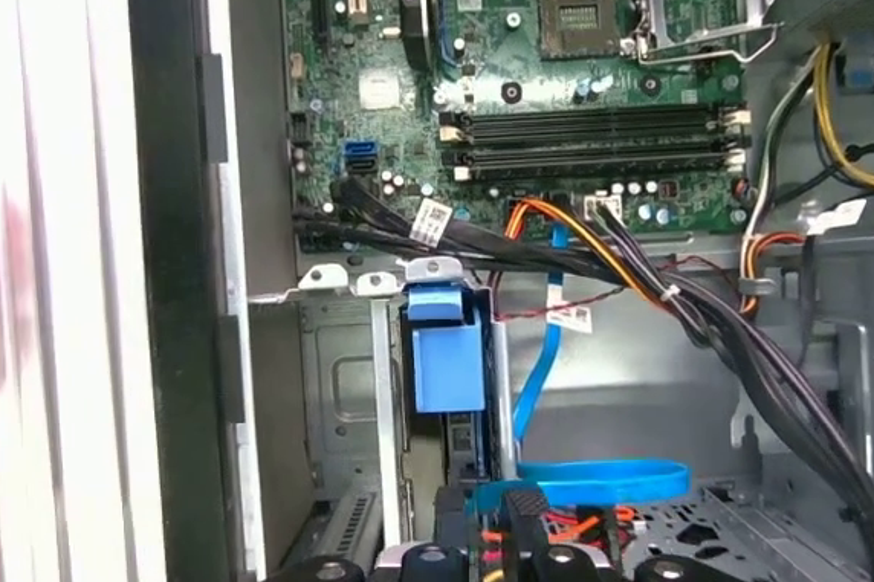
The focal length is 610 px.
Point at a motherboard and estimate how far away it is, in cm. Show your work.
Location: (472, 71)
Edges: (286, 72), (741, 72)
Size in the image = 741 - 286 = 455 px
Actual size ≈ 24.3 cm
Depth = focal length · actual size / size in the image = 610 · 24.3 / 455 = 32.6 cm
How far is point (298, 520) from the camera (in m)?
0.291
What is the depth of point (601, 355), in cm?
34.4
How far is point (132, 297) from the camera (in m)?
0.346
